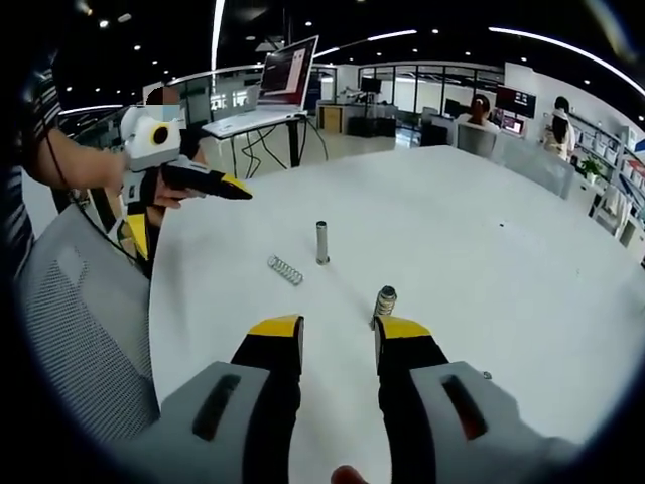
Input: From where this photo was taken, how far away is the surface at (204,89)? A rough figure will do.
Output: The depth is 3.62 meters.
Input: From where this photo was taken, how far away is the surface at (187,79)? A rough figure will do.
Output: The depth is 3.31 meters.
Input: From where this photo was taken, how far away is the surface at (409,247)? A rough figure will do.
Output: The depth is 0.30 meters.
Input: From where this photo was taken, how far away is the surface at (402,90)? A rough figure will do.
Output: The depth is 4.37 meters.
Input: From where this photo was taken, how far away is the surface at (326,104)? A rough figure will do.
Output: The depth is 4.38 meters.
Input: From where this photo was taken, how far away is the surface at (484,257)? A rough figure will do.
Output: The depth is 0.28 meters.
